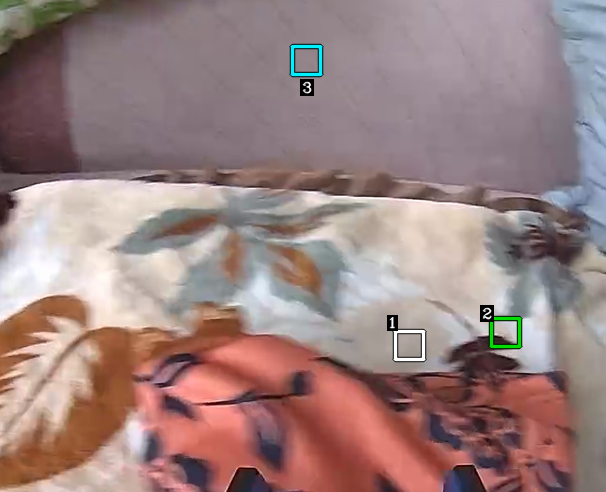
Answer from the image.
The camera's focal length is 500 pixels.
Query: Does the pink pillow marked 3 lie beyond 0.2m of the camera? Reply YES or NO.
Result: YES
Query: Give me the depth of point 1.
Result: 0.337m
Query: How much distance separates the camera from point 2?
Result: 0.350m
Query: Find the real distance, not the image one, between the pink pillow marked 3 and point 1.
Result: 0.232m
